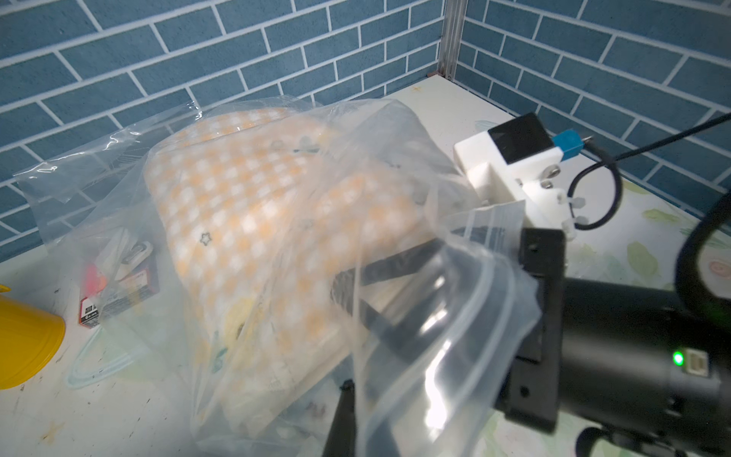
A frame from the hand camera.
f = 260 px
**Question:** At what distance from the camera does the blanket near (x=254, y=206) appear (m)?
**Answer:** 0.249 metres.

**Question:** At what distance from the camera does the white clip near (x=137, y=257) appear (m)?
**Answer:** 0.384 metres.

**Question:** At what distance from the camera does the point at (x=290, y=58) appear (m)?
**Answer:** 0.471 metres.

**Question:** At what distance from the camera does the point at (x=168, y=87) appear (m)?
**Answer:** 0.410 metres.

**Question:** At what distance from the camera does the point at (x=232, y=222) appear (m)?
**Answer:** 0.244 metres.

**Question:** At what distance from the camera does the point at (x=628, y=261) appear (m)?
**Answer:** 0.325 metres.

